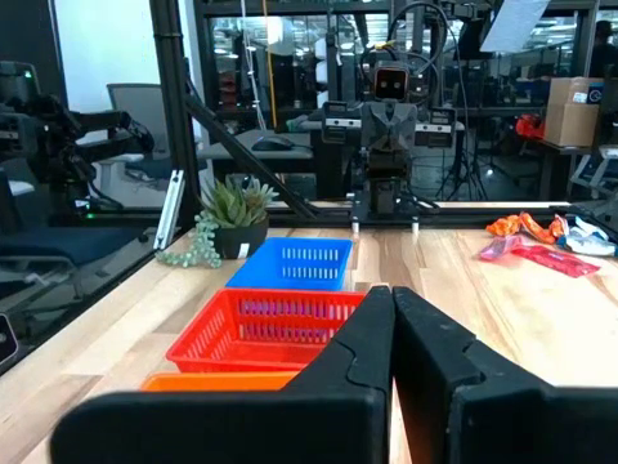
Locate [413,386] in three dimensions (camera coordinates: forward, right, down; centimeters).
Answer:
(7.8, 2.0, 2.9)

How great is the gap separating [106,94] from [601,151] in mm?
3259

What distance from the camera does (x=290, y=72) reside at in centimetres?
353.7

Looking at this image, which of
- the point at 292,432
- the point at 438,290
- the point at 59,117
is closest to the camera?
the point at 292,432

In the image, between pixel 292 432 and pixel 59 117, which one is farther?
pixel 59 117

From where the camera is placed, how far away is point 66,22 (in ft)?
9.421

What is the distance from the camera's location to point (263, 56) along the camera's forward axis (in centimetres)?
356.1

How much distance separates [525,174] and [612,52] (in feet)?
3.564

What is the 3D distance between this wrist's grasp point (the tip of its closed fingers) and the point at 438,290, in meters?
0.440

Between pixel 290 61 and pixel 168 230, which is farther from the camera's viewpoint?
pixel 290 61

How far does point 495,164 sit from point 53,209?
3.248m

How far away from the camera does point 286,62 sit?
3.528 meters

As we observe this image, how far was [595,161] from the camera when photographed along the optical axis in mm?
2191

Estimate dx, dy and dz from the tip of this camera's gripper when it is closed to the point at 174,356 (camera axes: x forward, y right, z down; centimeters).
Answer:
(22.8, -12.5, 7.7)

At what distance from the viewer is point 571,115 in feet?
6.965

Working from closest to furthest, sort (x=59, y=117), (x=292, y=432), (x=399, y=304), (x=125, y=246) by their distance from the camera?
(x=292, y=432)
(x=399, y=304)
(x=59, y=117)
(x=125, y=246)

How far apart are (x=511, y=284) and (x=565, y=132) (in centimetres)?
209.7

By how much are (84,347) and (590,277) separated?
0.616m

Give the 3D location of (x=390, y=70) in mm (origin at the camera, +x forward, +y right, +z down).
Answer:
(569, 115, -224)

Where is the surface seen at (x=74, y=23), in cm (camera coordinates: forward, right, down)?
(292.8, -153.3, -137.2)

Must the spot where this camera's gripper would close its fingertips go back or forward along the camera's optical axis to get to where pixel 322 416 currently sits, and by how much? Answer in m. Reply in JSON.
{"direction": "back", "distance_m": 0.072}

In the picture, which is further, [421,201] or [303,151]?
[303,151]

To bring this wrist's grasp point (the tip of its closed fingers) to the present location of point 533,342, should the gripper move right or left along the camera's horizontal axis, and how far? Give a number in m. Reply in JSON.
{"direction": "right", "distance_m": 0.206}

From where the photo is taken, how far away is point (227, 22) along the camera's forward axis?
140.29 inches

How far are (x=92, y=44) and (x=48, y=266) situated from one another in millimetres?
2041

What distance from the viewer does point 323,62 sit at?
345.1 cm

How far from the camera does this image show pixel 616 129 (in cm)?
199.9
